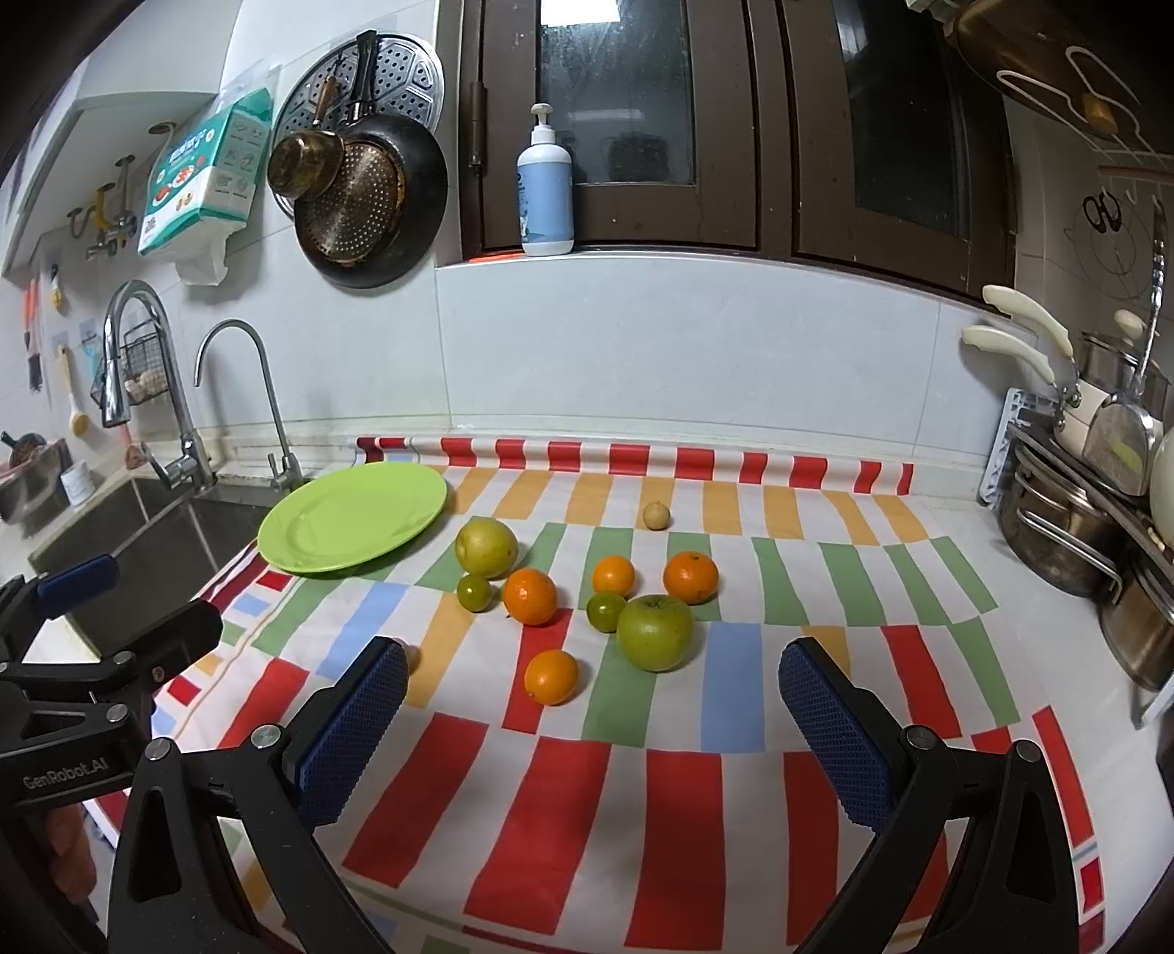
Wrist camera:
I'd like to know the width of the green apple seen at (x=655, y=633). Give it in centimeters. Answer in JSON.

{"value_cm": 4.8}

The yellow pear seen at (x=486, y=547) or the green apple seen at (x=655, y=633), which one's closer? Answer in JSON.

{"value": "green apple"}

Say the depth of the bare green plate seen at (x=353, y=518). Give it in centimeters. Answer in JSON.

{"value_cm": 44.7}

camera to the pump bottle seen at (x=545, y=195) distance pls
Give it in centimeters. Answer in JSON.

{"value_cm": 40.7}

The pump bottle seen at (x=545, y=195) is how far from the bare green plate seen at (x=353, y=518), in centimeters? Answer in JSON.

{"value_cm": 41.1}

